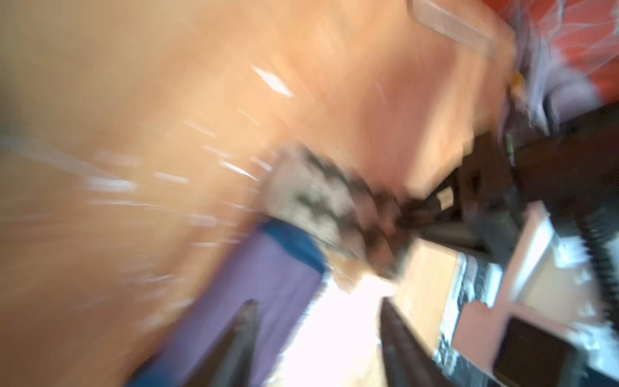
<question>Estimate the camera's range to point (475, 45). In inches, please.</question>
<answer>I'd estimate 14.6 in.</answer>
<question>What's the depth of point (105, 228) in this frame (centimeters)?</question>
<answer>I'd say 17.4 cm.</answer>
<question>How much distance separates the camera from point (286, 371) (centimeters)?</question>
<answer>About 18.9 cm from the camera.</answer>
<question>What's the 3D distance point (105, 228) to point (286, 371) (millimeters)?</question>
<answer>Best guess: 187 mm.</answer>
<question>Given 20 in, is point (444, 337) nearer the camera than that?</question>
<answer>Yep.</answer>
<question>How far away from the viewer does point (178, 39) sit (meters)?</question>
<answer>0.225 m or so.</answer>
